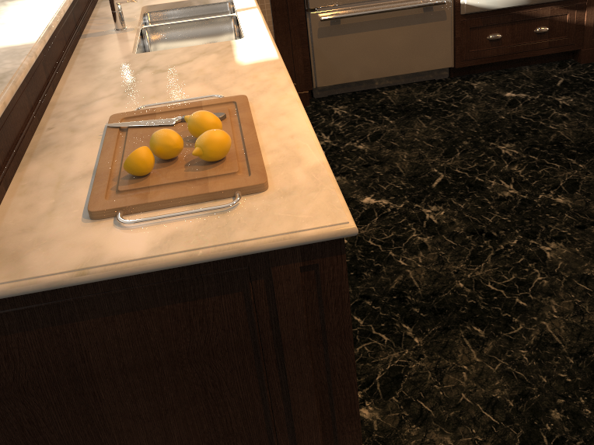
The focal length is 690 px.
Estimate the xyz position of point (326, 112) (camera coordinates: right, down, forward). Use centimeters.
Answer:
(18, -67, 412)

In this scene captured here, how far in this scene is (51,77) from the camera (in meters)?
2.18

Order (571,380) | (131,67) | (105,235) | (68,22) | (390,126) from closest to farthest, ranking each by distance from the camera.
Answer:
(105,235) < (571,380) < (131,67) < (68,22) < (390,126)

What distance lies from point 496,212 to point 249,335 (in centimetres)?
181

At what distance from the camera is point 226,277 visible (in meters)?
1.40

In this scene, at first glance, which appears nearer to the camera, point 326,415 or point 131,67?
point 326,415

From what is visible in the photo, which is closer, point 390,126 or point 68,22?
point 68,22

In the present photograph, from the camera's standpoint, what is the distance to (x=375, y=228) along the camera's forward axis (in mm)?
2975

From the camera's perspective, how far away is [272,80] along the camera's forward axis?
2069 mm

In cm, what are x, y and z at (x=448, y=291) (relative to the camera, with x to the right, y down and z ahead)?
(56, 25, 257)

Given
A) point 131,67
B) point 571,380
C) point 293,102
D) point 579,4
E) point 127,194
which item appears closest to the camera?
point 127,194

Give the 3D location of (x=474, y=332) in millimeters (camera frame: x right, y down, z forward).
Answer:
(604, 370, 2371)

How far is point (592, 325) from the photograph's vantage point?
234 cm

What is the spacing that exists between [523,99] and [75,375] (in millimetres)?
3266

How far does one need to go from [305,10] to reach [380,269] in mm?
1907

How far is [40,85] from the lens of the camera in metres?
2.06

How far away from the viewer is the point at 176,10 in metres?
3.13

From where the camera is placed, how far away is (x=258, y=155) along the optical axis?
1.58 meters

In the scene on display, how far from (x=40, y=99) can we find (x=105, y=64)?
0.42 metres

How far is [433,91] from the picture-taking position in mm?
4228

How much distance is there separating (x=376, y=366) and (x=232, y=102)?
3.26ft

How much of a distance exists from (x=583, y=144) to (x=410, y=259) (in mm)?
1312

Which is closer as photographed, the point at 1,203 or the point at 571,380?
the point at 1,203
